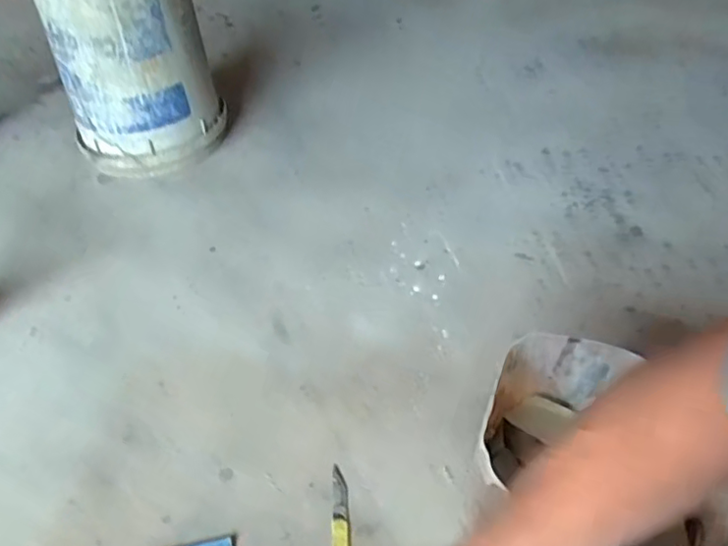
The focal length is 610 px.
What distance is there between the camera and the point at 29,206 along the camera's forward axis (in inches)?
43.92

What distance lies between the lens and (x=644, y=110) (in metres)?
1.240

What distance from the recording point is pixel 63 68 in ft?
3.528

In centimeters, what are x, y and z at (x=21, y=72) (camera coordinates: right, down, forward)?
(-95.8, -56.1, 168.5)

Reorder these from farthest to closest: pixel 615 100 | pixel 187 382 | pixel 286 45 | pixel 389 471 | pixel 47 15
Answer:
pixel 286 45
pixel 615 100
pixel 47 15
pixel 187 382
pixel 389 471

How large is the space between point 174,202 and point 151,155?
0.109 m

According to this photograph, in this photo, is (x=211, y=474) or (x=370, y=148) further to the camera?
(x=370, y=148)

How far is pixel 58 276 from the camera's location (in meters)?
0.984

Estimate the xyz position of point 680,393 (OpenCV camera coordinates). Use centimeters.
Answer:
(17.2, 6.6, 34.5)

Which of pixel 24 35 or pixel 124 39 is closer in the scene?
pixel 124 39

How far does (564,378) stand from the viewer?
2.227 feet

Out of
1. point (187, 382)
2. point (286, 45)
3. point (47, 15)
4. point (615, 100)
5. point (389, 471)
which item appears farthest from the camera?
point (286, 45)

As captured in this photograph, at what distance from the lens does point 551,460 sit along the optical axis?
36.8 cm

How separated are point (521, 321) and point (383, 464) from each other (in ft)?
0.989

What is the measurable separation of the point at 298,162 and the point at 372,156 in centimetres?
15.2

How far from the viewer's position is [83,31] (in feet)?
3.353

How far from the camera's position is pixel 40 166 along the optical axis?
1.252 m

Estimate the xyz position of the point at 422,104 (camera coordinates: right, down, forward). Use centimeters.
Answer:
(12.1, -35.2, 132.4)

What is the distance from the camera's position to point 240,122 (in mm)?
1319

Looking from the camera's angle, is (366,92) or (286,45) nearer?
(366,92)

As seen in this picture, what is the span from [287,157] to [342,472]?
0.724m

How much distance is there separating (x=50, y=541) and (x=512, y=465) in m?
0.532

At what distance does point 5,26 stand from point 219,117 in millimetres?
940
